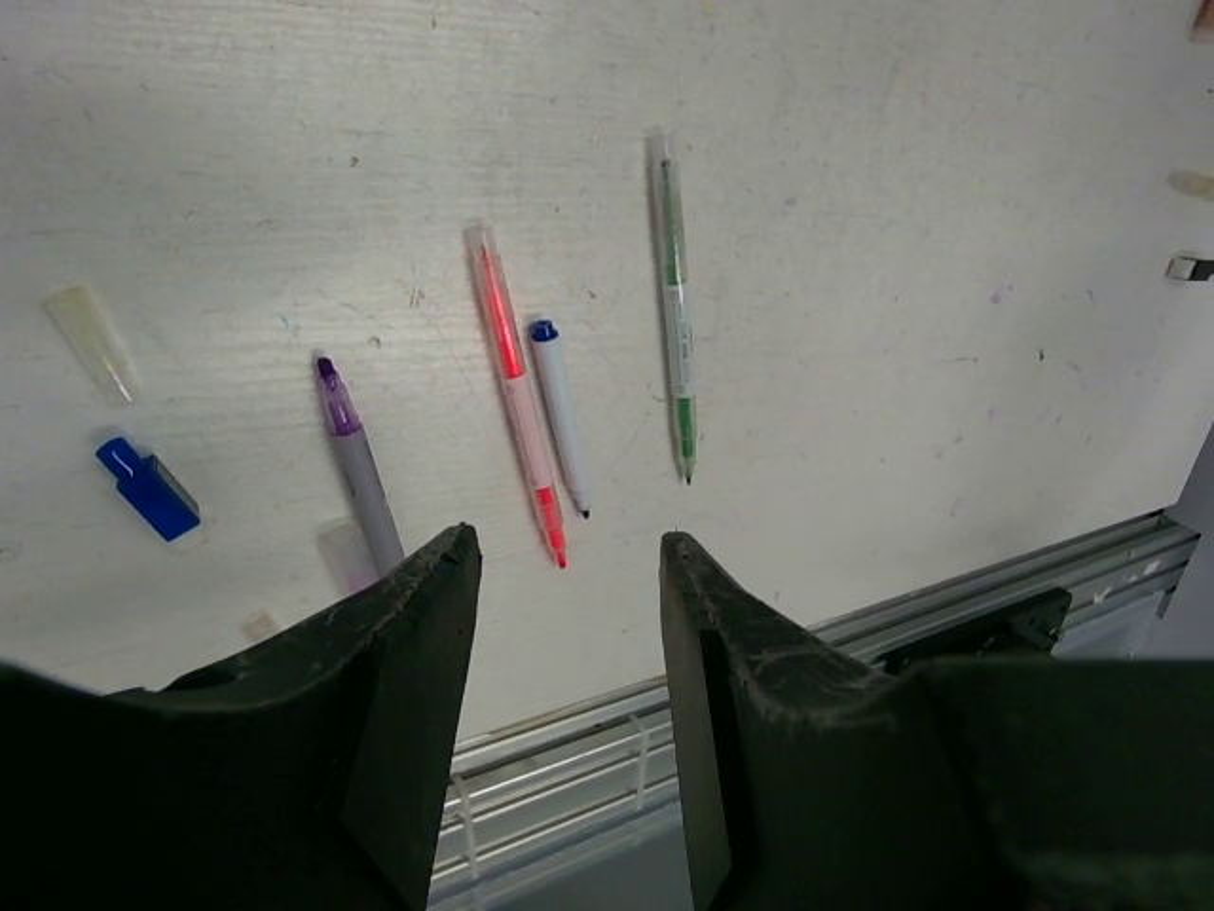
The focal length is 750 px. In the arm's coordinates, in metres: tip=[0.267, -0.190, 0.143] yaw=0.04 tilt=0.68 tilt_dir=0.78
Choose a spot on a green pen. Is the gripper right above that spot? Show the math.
Green pen: at (664, 169)
Where the gripper would land: (383, 371)
Offset right in the image ≈ 0.106 m
Offset up in the image ≈ 0.060 m
Image right, in the arm's axes = (cos(yaw), sin(yaw)) = (cos(0.04), sin(0.04)) = (0.999, 0.040)
Image up, in the arm's axes = (-sin(yaw), cos(yaw)) = (-0.040, 0.999)
Move = offset right · image right + offset up · image up = 0.106 · (0.999, 0.040) + 0.060 · (-0.040, 0.999) = (0.103, 0.064) m
New position = tip + move = (0.267, -0.190) + (0.103, 0.064) = (0.370, -0.126) m
Length of the move = √(0.103² + 0.064²) = 0.121 m
Lined up (within 0.02 m)? 0.121 ≥ 0.02, so no
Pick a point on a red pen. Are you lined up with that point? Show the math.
Red pen: at (486, 264)
Where the gripper would land: (383, 371)
Offset right in the image ≈ 0.036 m
Offset up in the image ≈ 0.034 m
Image right, in the arm's axes = (cos(yaw), sin(yaw)) = (cos(0.04), sin(0.04)) = (0.999, 0.040)
Image up, in the arm's axes = (-sin(yaw), cos(yaw)) = (-0.040, 0.999)
Move = offset right · image right + offset up · image up = 0.036 · (0.999, 0.040) + 0.034 · (-0.040, 0.999) = (0.035, 0.035) m
New position = tip + move = (0.267, -0.190) + (0.035, 0.035) = (0.302, -0.155) m
Length of the move = √(0.035² + 0.035²) = 0.049 m
Lined up (within 0.02 m)? 0.049 ≥ 0.02, so no
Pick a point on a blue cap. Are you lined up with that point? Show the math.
Blue cap: at (148, 484)
Where the gripper would land: (383, 371)
Offset right in the image ≈ -0.075 m
Offset up in the image ≈ -0.019 m
Image right, in the arm's axes = (cos(yaw), sin(yaw)) = (cos(0.04), sin(0.04)) = (0.999, 0.040)
Image up, in the arm's axes = (-sin(yaw), cos(yaw)) = (-0.040, 0.999)
Move = offset right · image right + offset up · image up = -0.075 · (0.999, 0.040) + (-0.019) · (-0.040, 0.999) = (-0.074, -0.022) m
New position = tip + move = (0.267, -0.190) + (-0.074, -0.022) = (0.193, -0.212) m
Length of the move = √((-0.074)² + (-0.022)²) = 0.077 m
Lined up (within 0.02 m)? 0.077 ≥ 0.02, so no
